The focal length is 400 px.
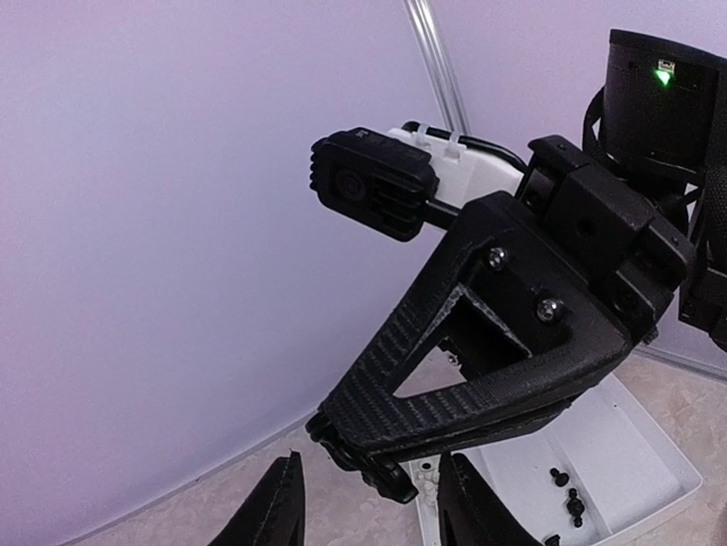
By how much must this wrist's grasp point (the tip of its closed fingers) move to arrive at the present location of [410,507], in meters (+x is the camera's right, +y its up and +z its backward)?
(0.049, -0.205, -0.293)

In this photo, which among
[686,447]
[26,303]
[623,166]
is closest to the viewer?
[623,166]

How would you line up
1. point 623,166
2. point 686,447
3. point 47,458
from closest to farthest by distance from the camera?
point 623,166
point 686,447
point 47,458

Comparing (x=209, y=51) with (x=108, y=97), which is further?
(x=209, y=51)

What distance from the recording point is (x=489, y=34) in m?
0.522

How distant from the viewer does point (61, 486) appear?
1.422 feet

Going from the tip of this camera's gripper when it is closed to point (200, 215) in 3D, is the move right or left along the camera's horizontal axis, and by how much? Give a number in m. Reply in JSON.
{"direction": "left", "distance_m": 0.218}

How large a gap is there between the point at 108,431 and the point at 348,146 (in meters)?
0.555

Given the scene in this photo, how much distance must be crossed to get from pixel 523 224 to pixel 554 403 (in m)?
0.053

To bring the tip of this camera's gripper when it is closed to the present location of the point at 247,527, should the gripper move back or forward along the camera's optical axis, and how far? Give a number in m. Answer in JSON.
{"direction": "back", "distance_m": 0.032}

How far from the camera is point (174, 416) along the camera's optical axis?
0.519 metres

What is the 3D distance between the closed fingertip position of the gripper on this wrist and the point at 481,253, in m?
0.067

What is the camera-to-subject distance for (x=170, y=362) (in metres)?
0.506

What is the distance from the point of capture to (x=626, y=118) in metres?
0.126

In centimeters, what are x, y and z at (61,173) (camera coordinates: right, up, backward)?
(-38.0, 12.5, -39.3)

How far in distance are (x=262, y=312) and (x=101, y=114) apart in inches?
13.99

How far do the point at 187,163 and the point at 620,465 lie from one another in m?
0.624

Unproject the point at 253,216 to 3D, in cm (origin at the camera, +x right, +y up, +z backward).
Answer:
(-15.2, 7.8, -53.5)

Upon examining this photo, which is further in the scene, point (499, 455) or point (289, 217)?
point (289, 217)

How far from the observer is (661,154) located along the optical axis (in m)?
0.121

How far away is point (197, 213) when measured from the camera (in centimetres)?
49.5

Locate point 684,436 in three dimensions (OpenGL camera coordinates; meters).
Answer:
(0.352, -0.179, -0.318)

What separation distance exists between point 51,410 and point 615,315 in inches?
24.81

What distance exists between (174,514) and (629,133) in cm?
63.8

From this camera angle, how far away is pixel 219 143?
1.616ft

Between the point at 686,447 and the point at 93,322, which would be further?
the point at 93,322

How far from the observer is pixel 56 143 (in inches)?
15.01
